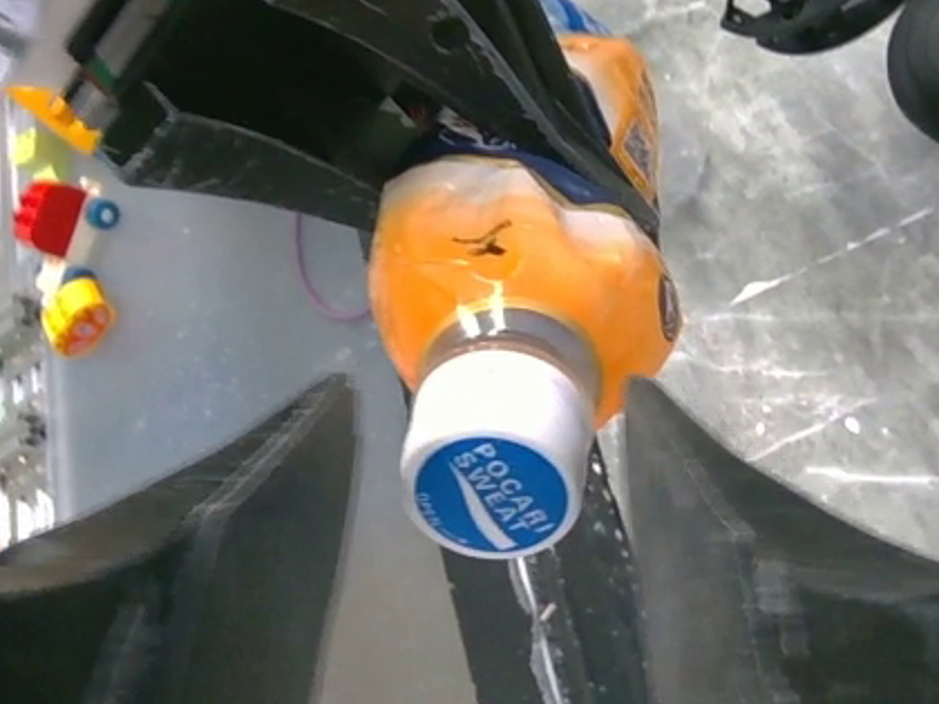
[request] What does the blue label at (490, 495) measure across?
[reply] The real-world width of the blue label at (490, 495) is close to 2.4 centimeters.
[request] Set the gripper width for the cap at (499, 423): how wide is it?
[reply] The physical width of the cap at (499, 423) comes out to 2.8 centimeters.
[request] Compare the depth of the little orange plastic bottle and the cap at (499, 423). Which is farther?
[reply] Comparing the cap at (499, 423) and the little orange plastic bottle, the more distant object is the little orange plastic bottle.
